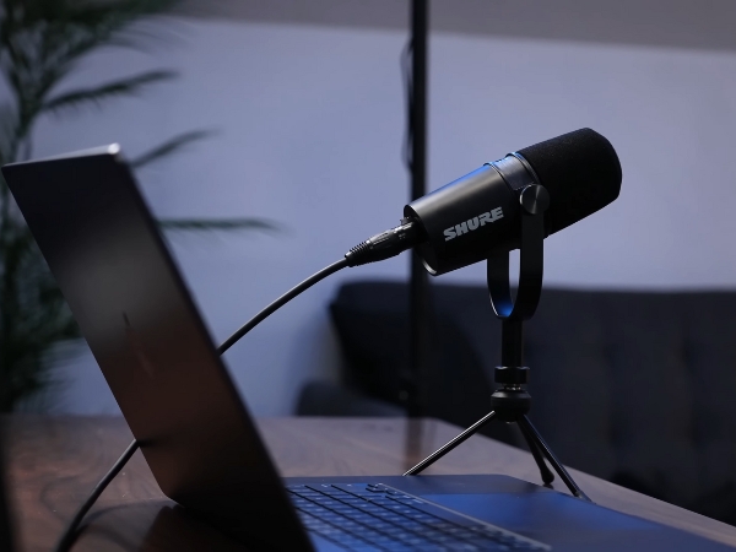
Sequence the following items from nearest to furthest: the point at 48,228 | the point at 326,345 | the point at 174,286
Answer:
the point at 174,286, the point at 48,228, the point at 326,345

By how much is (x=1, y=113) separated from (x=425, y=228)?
63.1 inches

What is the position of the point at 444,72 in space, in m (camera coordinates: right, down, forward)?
(0.19, -0.50, 2.43)

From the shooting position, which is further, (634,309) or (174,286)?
(634,309)

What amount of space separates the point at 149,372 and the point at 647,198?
7.13 ft

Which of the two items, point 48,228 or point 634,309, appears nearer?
point 48,228

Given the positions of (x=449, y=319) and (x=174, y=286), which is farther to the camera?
(x=449, y=319)

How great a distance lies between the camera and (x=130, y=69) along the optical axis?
226 centimetres

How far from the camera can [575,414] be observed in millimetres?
2153

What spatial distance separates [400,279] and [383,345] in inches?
10.3

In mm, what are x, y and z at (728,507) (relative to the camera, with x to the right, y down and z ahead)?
(743, 478, 2038)

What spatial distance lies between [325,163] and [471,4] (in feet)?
1.80

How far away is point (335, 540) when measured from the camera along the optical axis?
55 centimetres

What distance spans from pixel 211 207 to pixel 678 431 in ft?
3.86

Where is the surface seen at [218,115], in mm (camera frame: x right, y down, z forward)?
(-348, -374, 2288)

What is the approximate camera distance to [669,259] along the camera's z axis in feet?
8.52

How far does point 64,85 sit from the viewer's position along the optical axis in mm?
2209

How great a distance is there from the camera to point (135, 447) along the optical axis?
755 mm

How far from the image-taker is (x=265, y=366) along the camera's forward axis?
7.74ft

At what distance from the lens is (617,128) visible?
2.53 meters

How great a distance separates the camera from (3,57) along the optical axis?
215cm

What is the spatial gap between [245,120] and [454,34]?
0.57m

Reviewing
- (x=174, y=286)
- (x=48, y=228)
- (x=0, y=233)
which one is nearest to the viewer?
(x=174, y=286)
